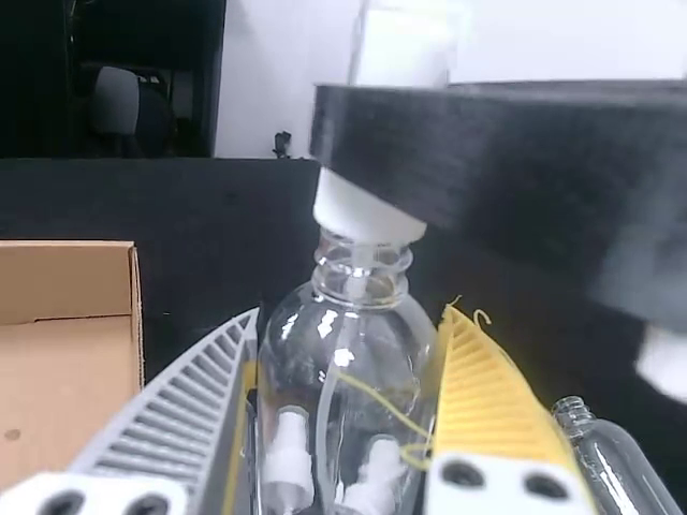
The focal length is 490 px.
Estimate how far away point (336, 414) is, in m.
0.10
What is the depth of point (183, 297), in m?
0.34
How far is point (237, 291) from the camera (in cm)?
35.8
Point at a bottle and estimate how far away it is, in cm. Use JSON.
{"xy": [349, 340], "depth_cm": 10.5}
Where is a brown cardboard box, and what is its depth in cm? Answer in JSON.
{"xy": [70, 295], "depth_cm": 28.9}
